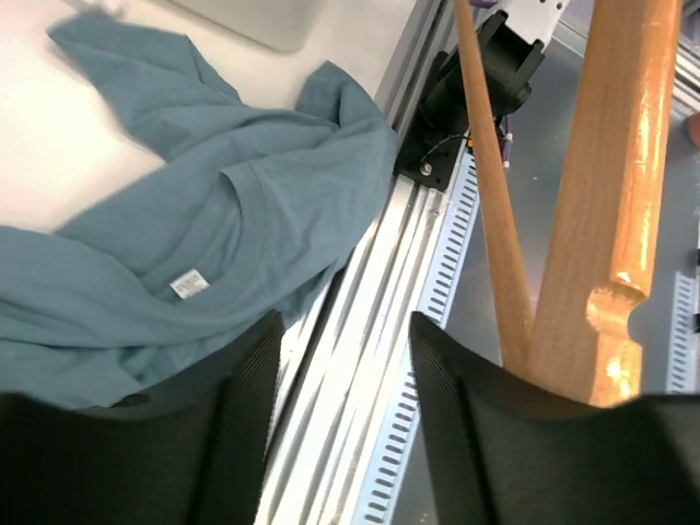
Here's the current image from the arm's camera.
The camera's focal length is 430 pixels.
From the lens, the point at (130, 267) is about 36 cm away.
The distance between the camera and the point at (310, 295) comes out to 42 cm.
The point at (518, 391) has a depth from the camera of 8 cm.
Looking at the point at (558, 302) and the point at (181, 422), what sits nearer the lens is the point at (181, 422).
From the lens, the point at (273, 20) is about 45 cm away.
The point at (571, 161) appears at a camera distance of 11 cm.
